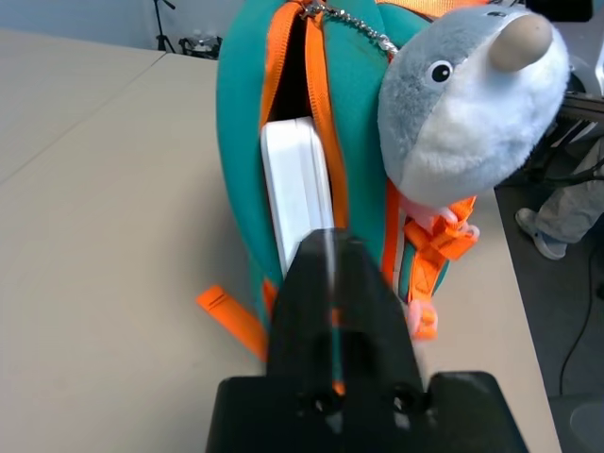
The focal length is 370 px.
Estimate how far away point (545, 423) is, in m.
0.28
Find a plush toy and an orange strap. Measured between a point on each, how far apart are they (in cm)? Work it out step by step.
Plush toy: at (473, 92), depth ≈ 12.4 cm
Orange strap: at (217, 302), depth ≈ 32.4 cm
Difference across the image ≈ 17.2 cm
Depth difference = 32.4 - 12.4 = 20.0 cm
Distance = √(difference across the image² + depth difference²) = √(17.2² + 20.0²) = 26.4 cm
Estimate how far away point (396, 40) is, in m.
0.17
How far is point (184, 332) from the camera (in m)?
0.30
